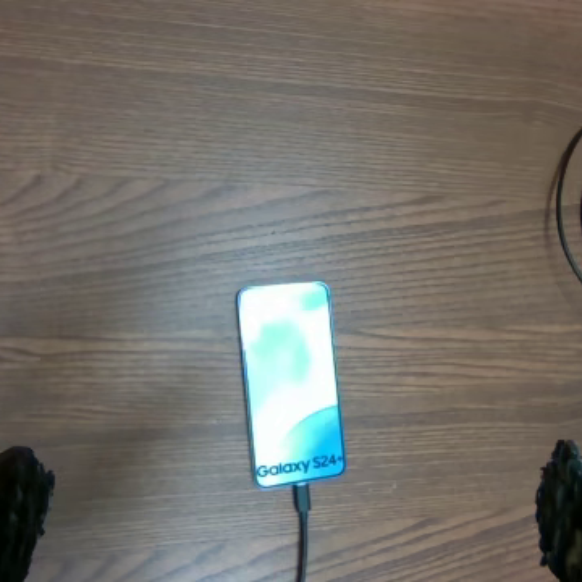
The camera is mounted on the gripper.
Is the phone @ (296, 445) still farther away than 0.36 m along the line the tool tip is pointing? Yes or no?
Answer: No
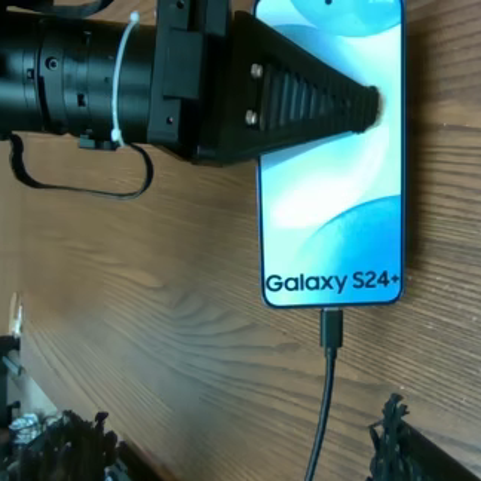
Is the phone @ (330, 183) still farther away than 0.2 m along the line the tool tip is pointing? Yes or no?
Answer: No
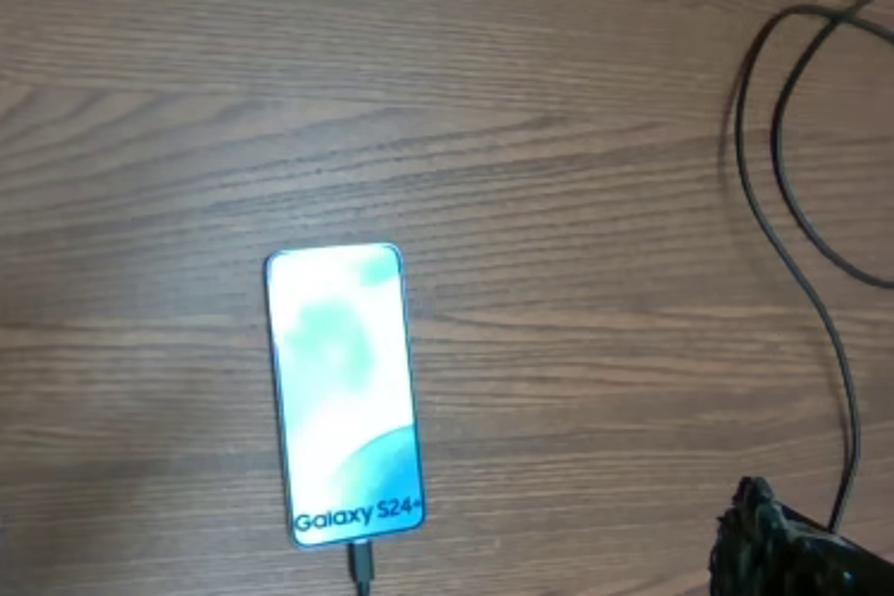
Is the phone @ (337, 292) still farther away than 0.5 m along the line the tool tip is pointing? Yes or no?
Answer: No
